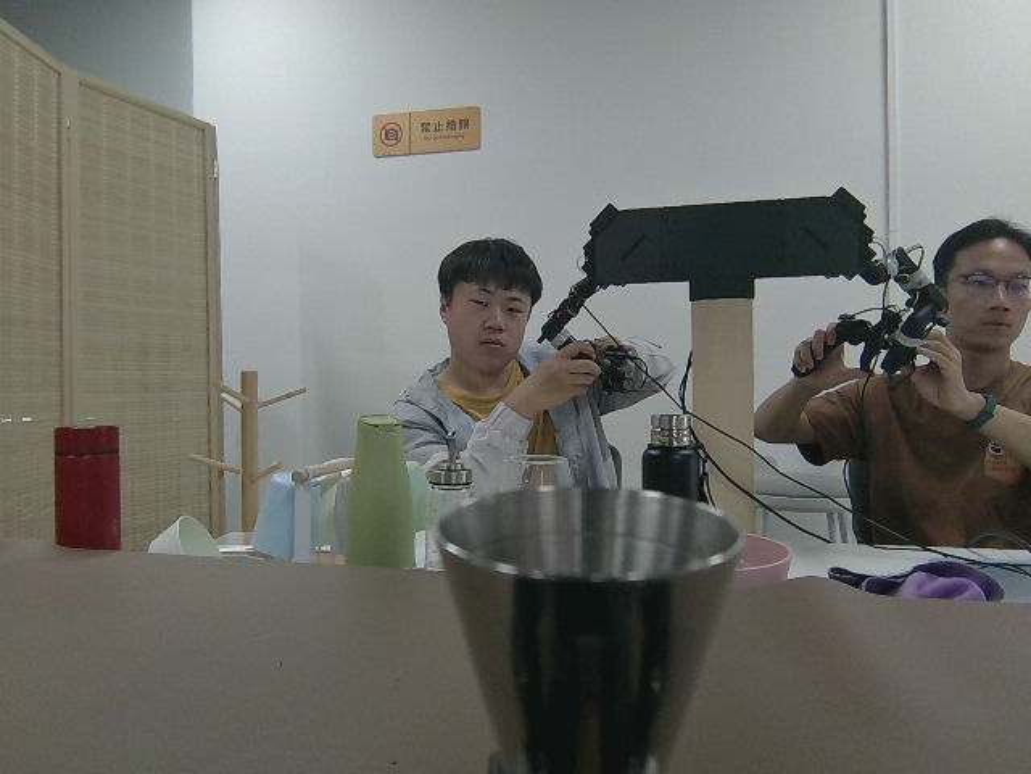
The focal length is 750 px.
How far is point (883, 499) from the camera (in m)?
1.574
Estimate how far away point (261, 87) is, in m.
2.787
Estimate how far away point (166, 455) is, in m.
1.818
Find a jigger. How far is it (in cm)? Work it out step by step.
Position in the image: (577, 686)
Endpoints: (464, 631), (712, 631)
Size in pixels = 712 − 464 = 248 px
True size ≈ 7.3 cm
Depth = focal length × true size ÷ size in pixels = 750 × 7.3 ÷ 248 = 22.1 cm
